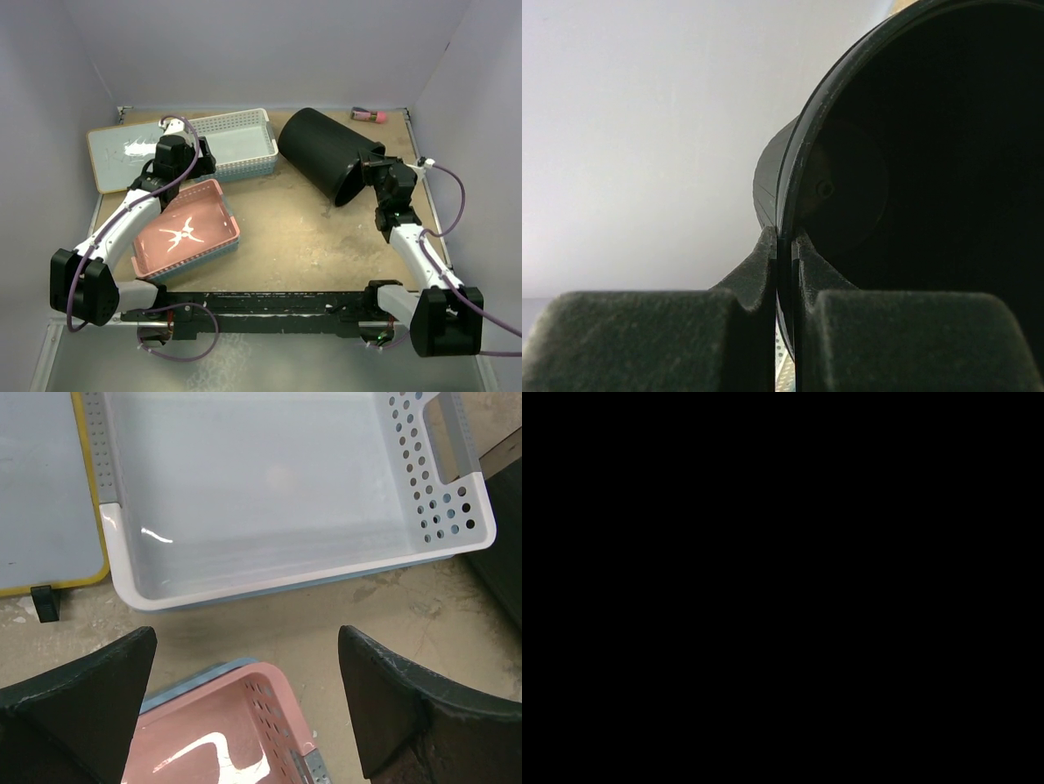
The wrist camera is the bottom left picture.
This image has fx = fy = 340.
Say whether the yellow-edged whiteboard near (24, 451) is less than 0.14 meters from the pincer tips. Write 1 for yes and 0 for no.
0
